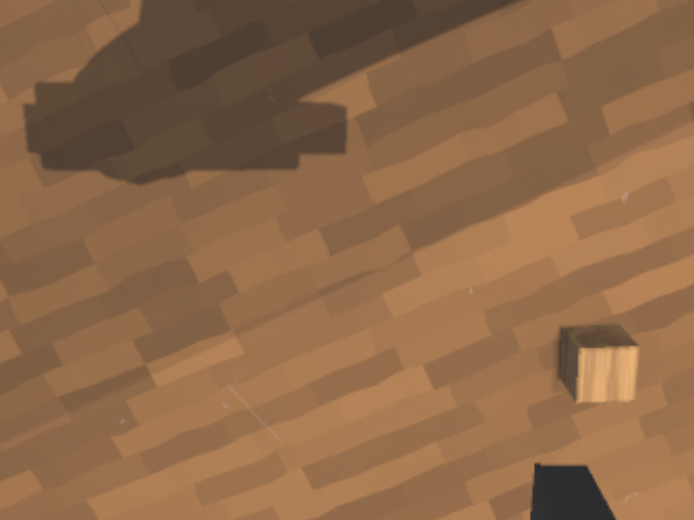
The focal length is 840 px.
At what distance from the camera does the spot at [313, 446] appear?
18.9 inches

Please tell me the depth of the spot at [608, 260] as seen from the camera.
17.8 inches

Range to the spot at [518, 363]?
18.5 inches

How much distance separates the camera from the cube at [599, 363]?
17.2 inches

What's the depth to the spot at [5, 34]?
15.9 inches

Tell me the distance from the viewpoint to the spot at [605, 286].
18.0 inches

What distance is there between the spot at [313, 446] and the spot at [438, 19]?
9.6 inches

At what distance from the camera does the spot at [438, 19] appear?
16.1 inches

